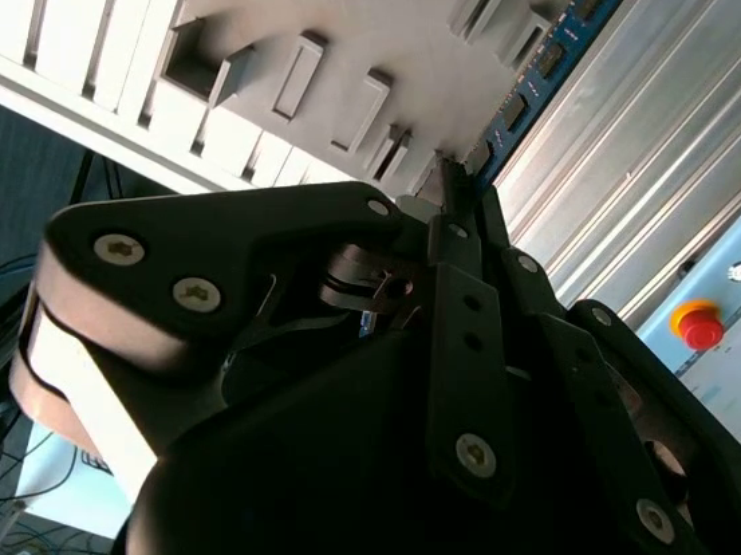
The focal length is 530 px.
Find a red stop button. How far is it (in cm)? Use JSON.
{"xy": [702, 331], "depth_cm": 38.1}
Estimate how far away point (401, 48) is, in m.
0.34
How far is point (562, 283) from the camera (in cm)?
42.8
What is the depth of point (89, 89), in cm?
36.5
